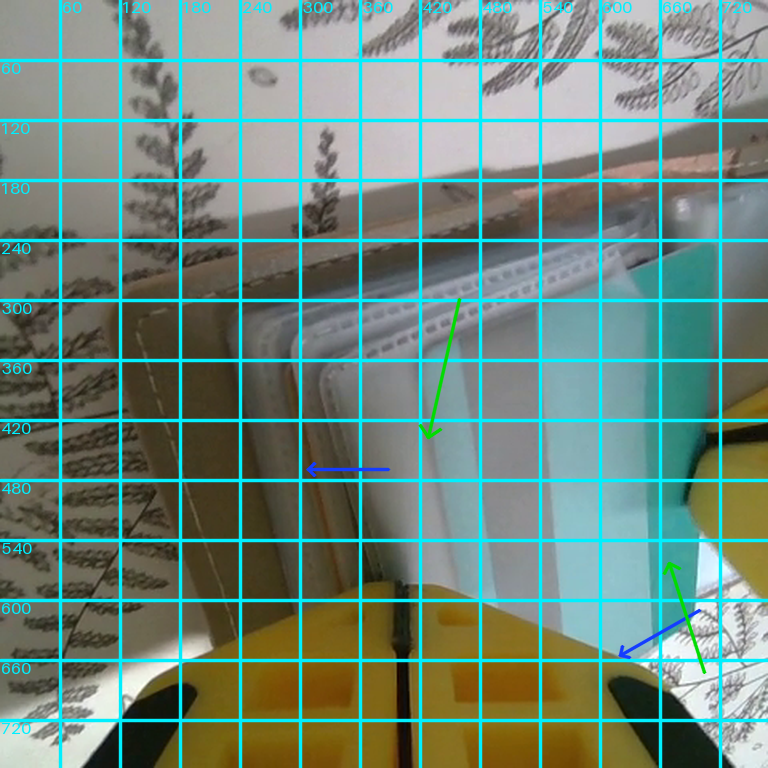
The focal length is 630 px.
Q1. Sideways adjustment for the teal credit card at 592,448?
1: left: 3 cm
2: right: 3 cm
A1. 2

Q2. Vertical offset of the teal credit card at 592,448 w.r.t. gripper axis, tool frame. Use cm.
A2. Up: 2 cm.

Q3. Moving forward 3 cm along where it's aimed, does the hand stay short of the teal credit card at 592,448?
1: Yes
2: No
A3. 2

